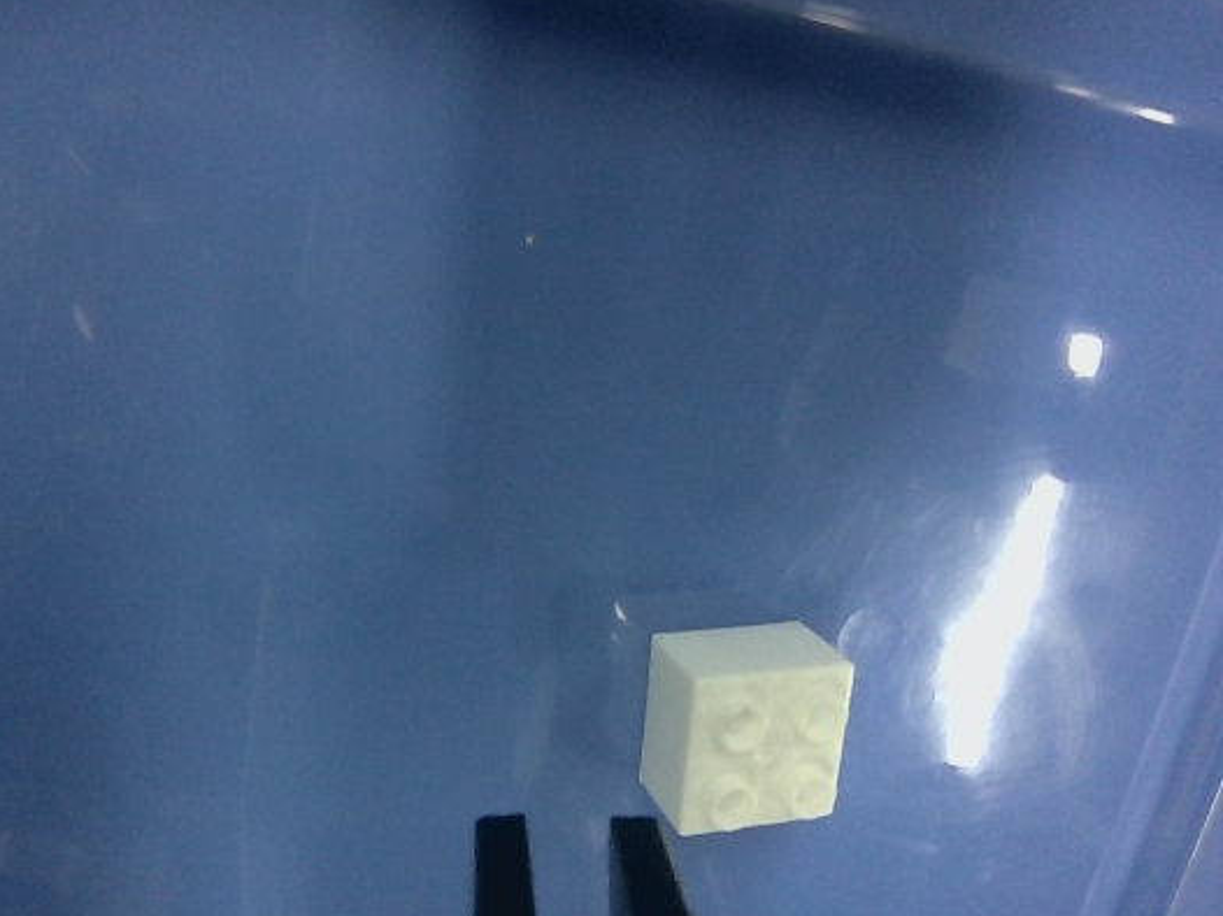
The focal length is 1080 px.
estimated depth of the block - 19 cm
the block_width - 4 cm
